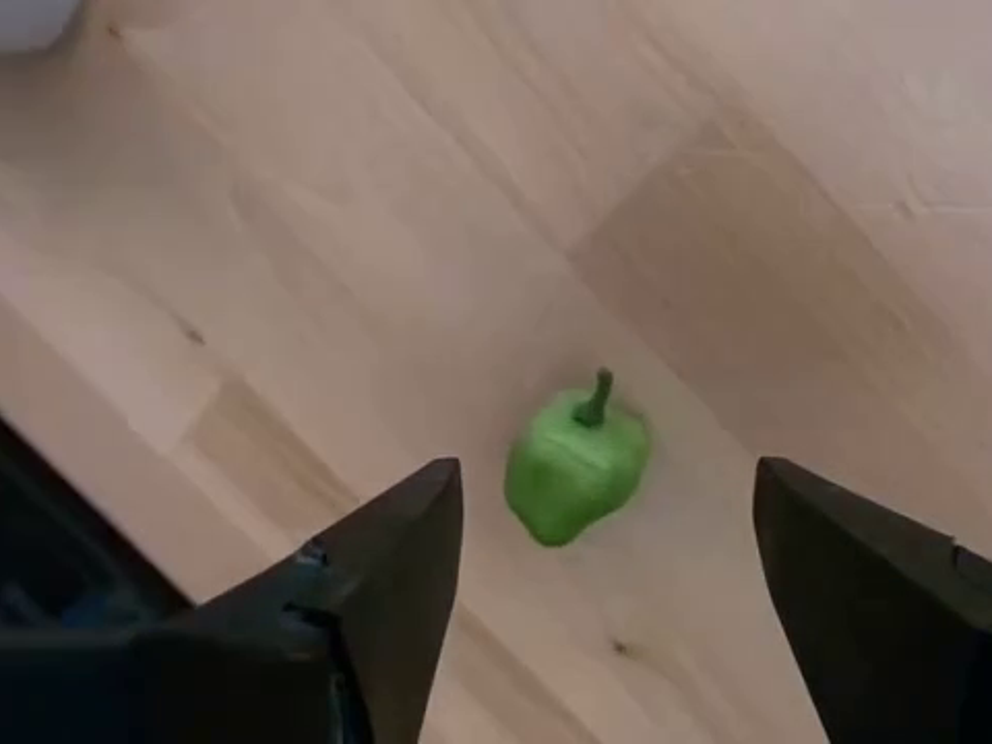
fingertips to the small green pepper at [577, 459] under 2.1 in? yes
